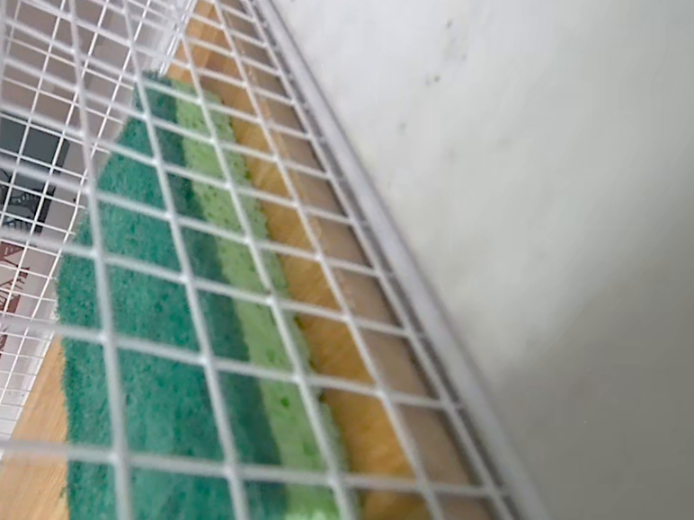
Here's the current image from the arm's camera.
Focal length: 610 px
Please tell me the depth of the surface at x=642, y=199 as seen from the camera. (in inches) 3.3 inches
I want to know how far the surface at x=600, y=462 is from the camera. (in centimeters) 8.0 centimeters
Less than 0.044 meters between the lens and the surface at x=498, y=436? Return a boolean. false
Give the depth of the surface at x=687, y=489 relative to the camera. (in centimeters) 7.3 centimeters
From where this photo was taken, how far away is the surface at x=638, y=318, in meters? 0.081 meters
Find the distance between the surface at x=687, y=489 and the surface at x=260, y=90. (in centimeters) 10.7 centimeters
